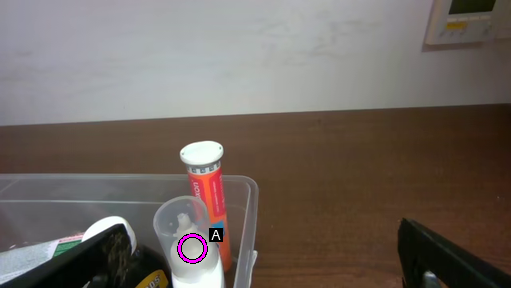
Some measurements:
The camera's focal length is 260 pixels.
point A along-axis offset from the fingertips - 4cm
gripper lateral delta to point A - Left 4cm
